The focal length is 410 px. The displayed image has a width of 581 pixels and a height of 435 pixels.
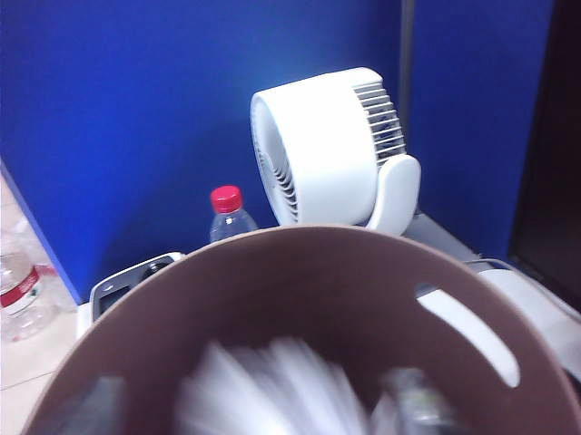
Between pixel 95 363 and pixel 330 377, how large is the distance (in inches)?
5.68

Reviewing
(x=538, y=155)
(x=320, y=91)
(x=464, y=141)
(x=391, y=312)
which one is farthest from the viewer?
(x=464, y=141)

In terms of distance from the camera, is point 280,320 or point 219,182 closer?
point 280,320

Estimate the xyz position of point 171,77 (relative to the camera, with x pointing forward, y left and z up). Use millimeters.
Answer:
(508, 153, 170)

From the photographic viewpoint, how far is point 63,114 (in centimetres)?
47.5

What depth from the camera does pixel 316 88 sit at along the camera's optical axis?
46.3 cm

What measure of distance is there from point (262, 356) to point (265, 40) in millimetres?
418

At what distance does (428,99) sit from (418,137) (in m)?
0.067

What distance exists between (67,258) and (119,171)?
0.468ft

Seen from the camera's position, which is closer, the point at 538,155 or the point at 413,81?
the point at 538,155

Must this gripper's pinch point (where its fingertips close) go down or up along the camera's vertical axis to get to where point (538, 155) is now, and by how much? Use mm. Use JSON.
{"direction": "up", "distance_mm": 80}

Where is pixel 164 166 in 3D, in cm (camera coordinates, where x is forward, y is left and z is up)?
(56.0, 17.7, 6.8)

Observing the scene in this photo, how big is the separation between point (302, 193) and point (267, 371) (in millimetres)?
226

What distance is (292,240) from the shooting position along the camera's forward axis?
238mm

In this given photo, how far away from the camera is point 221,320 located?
245 millimetres

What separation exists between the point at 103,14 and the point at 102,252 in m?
0.308

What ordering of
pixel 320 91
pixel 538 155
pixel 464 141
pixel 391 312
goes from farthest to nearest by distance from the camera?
pixel 464 141 → pixel 320 91 → pixel 538 155 → pixel 391 312

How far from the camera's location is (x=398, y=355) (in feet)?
0.814

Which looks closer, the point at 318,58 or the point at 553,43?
the point at 553,43

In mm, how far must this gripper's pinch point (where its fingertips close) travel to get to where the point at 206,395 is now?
166

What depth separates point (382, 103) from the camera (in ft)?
1.523

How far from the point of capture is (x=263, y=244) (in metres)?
0.236

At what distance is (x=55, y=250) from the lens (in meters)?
0.548

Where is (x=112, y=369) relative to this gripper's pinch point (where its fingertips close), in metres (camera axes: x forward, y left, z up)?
(0.100, 0.078, -0.035)

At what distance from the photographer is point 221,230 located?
459 mm

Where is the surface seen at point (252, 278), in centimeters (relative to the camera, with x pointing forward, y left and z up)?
(24.5, 2.5, -3.7)

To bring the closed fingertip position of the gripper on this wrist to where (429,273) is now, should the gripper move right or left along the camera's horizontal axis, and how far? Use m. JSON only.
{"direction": "right", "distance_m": 0.078}
